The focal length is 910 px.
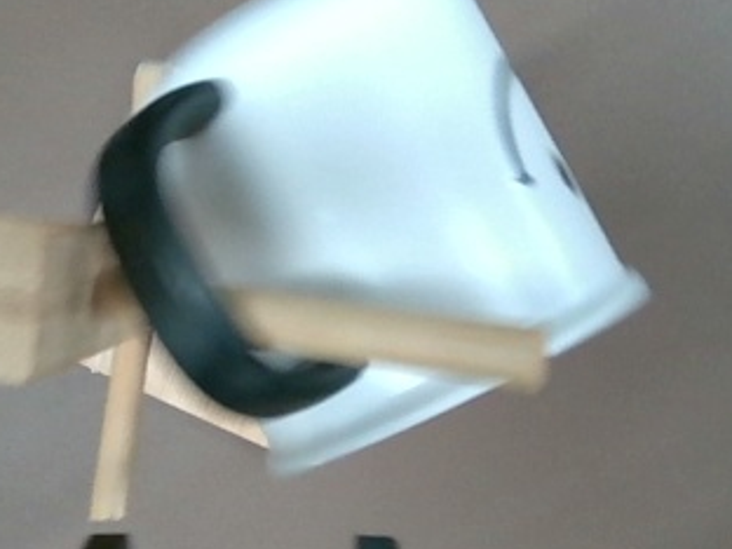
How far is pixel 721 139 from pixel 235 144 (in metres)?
0.356

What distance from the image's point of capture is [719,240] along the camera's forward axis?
1.541ft

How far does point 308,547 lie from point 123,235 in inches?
14.04

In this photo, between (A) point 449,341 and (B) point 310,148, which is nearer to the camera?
(A) point 449,341

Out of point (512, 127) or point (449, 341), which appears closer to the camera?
point (449, 341)

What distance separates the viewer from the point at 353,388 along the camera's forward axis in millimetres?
175

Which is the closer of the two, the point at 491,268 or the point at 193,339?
the point at 193,339

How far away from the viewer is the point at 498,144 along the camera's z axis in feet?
0.599

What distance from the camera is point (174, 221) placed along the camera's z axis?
150 mm

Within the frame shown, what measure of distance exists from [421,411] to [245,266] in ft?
0.146

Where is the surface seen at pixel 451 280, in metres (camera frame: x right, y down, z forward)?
(0.016, 0.001, 0.176)

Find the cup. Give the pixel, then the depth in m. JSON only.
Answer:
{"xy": [392, 205], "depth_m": 0.176}

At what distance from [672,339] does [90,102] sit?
0.323m

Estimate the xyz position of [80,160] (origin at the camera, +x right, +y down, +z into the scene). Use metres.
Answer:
(-0.150, -0.060, 0.468)

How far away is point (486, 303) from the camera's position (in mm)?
176

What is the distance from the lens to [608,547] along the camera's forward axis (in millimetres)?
473

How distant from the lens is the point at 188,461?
47.2cm

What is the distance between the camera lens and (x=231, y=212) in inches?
6.99
